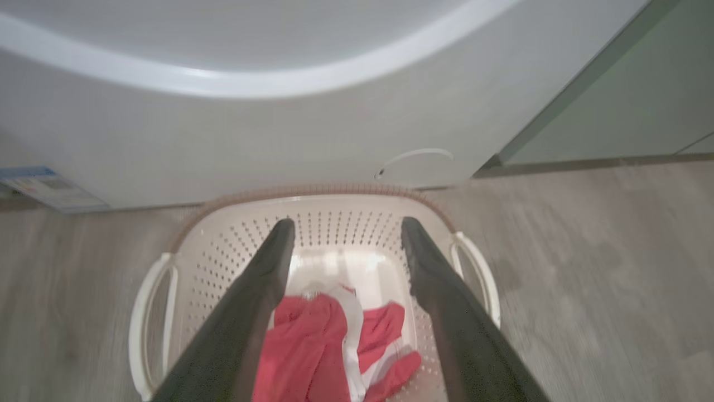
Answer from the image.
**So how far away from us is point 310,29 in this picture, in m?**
about 0.204 meters

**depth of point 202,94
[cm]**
about 22.7 centimeters

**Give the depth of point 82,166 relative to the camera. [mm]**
about 288 millimeters

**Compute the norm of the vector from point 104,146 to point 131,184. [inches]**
about 3.3 inches

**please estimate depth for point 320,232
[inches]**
about 15.0 inches

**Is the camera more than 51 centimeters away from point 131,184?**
no

